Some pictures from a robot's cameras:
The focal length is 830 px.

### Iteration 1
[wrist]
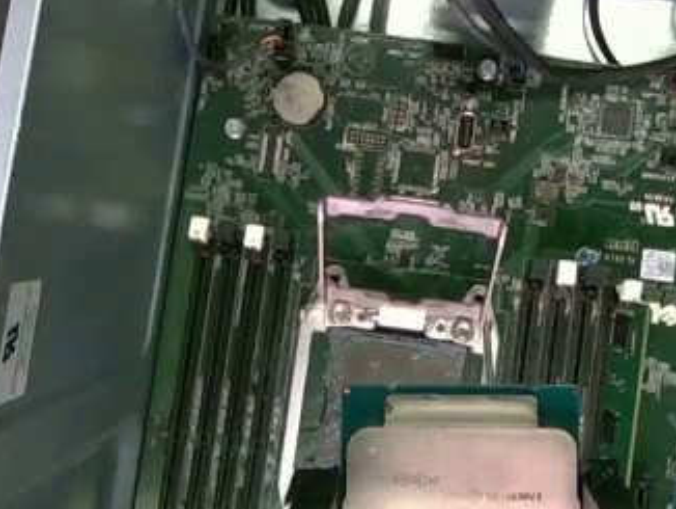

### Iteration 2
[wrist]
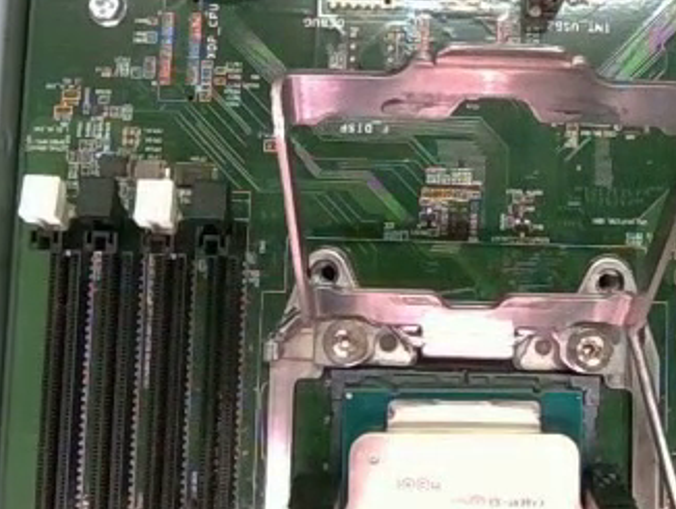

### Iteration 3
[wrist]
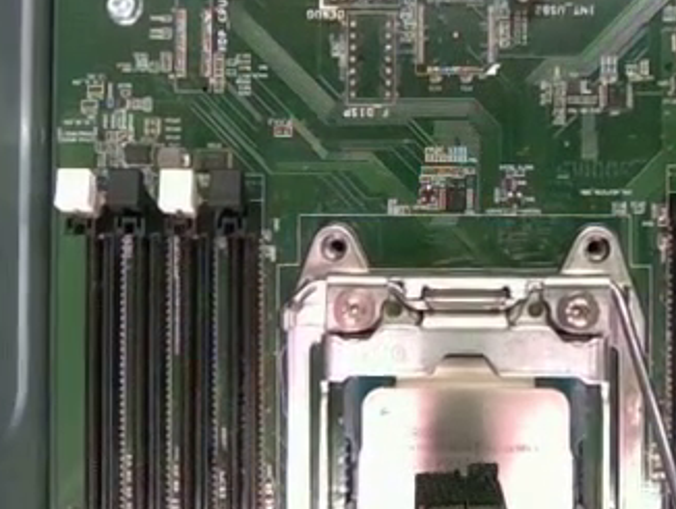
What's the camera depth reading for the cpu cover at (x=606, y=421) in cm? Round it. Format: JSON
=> {"estimate_cm": 17}
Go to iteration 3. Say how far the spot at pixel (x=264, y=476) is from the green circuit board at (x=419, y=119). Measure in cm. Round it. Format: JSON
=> {"estimate_cm": 8}
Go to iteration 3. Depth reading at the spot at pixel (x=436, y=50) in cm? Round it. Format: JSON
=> {"estimate_cm": 17}
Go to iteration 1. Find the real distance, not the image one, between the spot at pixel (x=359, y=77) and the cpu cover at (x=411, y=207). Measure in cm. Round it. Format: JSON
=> {"estimate_cm": 5}
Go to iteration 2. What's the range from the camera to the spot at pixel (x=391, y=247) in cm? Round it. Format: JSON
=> {"estimate_cm": 16}
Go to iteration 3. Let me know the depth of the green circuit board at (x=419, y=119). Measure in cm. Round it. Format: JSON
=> {"estimate_cm": 17}
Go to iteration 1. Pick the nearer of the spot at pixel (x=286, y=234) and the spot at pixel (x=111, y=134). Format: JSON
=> {"estimate": "spot at pixel (x=111, y=134)"}
